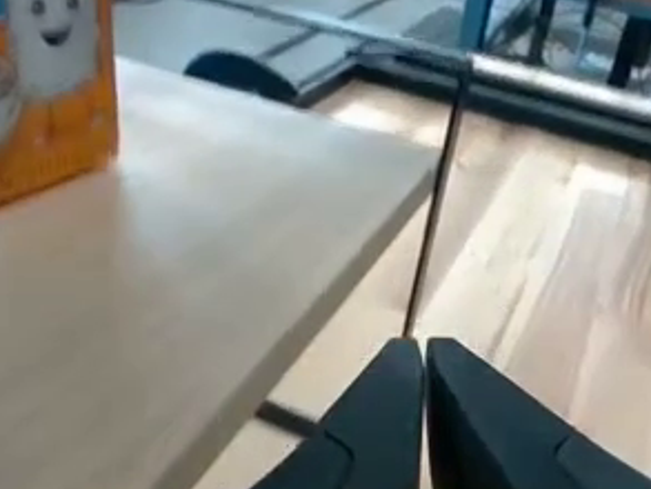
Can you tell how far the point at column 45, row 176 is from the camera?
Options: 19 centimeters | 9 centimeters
19 centimeters
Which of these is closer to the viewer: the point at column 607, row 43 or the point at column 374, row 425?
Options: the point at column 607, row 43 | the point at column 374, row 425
the point at column 374, row 425
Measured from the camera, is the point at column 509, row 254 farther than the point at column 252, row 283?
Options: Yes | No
Yes
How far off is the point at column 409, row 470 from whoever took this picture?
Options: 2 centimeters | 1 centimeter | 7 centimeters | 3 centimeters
7 centimeters
